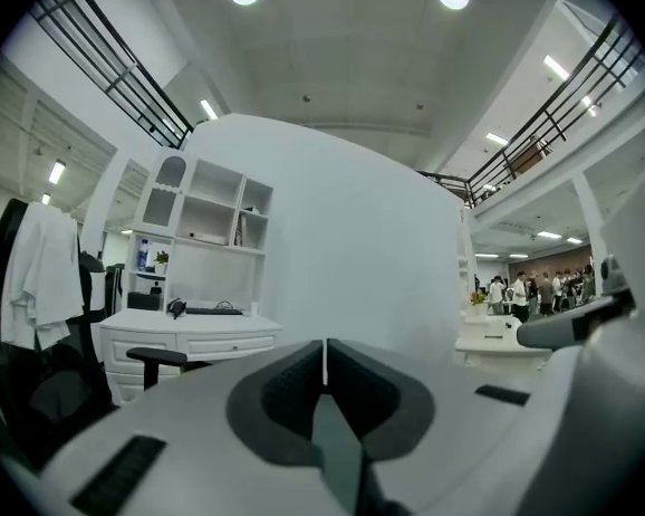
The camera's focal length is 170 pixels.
Query: Looking at this photo, what's the depth of the surface at 275,180?
Result: The camera is 1.79 meters from the surface at 275,180.
Query: Checking: how far is the surface at 356,311 from my camera right now?
Result: Approximately 1.49 meters.
Query: closest to cam between the surface at 259,112 and the surface at 189,359?
Result: the surface at 189,359
Query: Can you estimate how far the surface at 275,180 is from the surface at 467,185?
Result: Estimated: 4.57 meters.
Query: The surface at 404,121 and the surface at 396,344: which is further from the camera?
Result: The surface at 404,121 is deeper.
Query: does the surface at 467,185 sit further than 5.8 meters away from the lens
(Y/N)
Result: N
